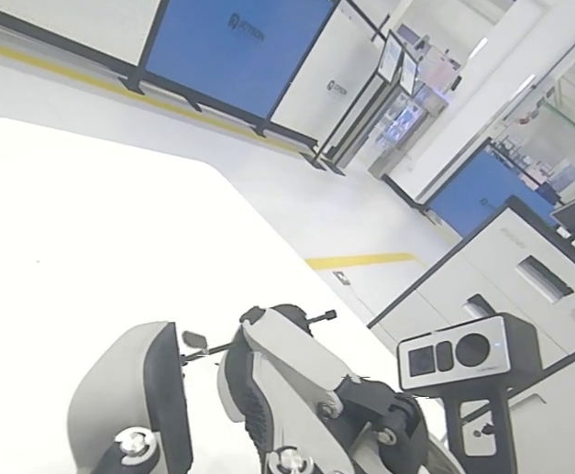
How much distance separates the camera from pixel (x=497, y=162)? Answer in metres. 3.64 meters
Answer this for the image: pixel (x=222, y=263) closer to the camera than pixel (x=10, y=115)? yes
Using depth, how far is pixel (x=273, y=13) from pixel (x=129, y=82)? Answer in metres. 0.90 meters
